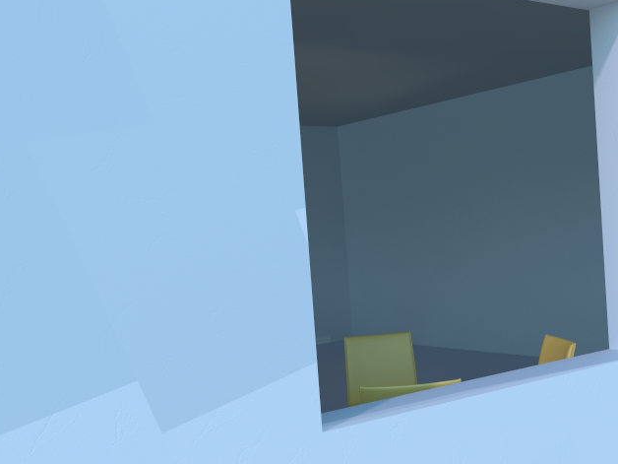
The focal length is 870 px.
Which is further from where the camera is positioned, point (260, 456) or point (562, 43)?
point (562, 43)

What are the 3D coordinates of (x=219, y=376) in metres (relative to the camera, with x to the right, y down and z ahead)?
(-0.21, 0.34, 2.05)

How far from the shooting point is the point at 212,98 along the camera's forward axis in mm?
2074

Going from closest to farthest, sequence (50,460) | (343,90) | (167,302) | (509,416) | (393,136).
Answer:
1. (50,460)
2. (167,302)
3. (509,416)
4. (343,90)
5. (393,136)

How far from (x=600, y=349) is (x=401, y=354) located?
3400mm

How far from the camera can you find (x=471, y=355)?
818cm

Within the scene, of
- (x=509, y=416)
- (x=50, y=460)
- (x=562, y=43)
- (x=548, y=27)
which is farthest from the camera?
(x=562, y=43)

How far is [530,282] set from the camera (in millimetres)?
7779

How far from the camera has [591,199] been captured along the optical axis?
7201 millimetres

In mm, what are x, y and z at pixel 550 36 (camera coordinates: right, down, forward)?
(1696, -1368, 6103)

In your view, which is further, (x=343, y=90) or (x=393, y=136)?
(x=393, y=136)

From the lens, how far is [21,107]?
71.8 inches

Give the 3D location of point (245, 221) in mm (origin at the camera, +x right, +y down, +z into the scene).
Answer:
(-151, -25, 2107)

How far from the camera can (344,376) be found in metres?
7.50

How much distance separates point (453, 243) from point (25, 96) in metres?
7.13

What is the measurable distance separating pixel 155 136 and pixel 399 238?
297 inches

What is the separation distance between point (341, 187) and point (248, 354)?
826cm

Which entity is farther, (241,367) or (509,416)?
(509,416)

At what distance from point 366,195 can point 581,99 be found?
10.1 ft

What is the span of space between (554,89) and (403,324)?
310cm

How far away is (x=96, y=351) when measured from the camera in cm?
188

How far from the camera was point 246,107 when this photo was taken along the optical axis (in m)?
2.12

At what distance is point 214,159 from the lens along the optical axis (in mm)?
2067
